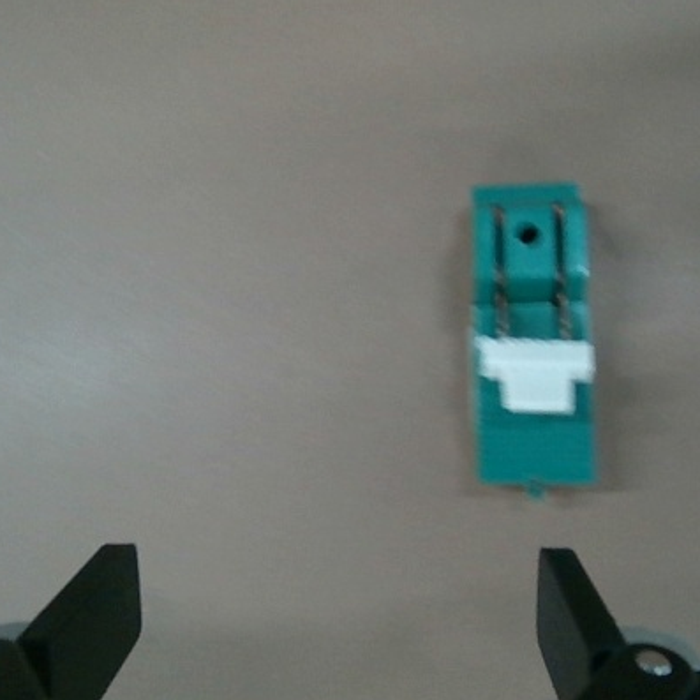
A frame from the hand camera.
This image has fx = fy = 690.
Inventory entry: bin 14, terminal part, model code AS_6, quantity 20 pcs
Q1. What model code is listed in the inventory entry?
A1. The listed model code is AS_6.

Q2. Does the hand's line of travel pass the point @ <533, 341> at a distance of 5 cm or less? Answer yes or no.
A2. No

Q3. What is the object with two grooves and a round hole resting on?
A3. It is resting on a plain greyish-brown surface.

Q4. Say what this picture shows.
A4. A small teal block-like part with a white T-shaped piece lies on a plain surface, with two black gripper fingers at the bottom of the view.

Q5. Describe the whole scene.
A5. A slightly blurry view looks down on a plain greyish-brown surface with a soft patch of glare on the left. A teal part with a white T-shaped piece, two metallic strips and a dark round hole lies on the right. Two black gripper fingers reach in from the bottom corners.

